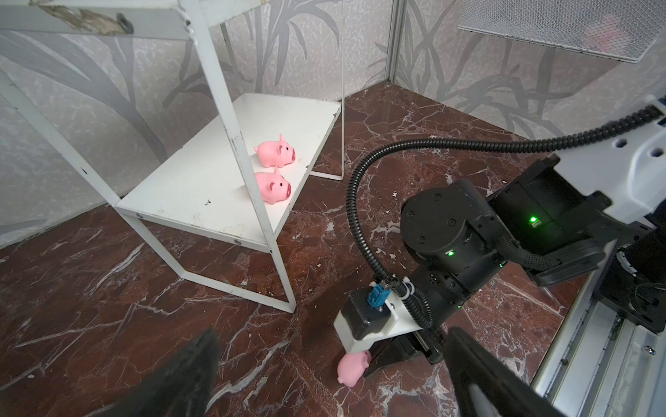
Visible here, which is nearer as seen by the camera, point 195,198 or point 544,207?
point 544,207

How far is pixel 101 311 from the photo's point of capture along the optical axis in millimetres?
360

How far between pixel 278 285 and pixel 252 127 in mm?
240

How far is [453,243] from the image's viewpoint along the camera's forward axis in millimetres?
183

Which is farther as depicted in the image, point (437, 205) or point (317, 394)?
point (317, 394)

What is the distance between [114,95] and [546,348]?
0.822m

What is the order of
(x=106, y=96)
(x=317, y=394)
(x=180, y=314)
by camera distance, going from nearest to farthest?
1. (x=317, y=394)
2. (x=180, y=314)
3. (x=106, y=96)

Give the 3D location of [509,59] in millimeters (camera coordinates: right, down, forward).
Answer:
(477, -370, 627)

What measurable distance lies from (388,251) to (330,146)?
31.9cm

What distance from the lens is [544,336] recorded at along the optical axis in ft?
1.040

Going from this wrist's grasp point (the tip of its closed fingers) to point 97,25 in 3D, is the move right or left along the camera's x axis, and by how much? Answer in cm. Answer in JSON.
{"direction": "left", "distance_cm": 11.6}

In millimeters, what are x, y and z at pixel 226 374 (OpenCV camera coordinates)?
(-136, 202, 303)

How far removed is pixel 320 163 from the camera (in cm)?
57.1

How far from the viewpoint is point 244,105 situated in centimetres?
41.9

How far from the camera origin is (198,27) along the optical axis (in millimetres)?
108

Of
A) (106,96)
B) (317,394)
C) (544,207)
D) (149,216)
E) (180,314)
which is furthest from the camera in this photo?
(106,96)

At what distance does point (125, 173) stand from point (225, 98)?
0.581 metres

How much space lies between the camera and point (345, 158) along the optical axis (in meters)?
0.578

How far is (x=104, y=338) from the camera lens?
0.334m

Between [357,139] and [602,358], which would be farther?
[357,139]

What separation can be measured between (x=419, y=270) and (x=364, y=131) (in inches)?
18.57

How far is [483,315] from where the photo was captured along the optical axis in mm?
337

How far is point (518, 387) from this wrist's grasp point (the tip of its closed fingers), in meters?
0.060

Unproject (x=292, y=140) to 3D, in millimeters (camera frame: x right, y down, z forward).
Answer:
(-58, -91, 344)

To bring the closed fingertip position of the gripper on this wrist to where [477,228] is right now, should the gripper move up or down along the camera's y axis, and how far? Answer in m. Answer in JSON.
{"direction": "up", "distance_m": 0.035}

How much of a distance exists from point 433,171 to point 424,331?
0.384 meters

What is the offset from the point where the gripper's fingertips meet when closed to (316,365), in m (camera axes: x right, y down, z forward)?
(-0.019, 0.142, 0.211)
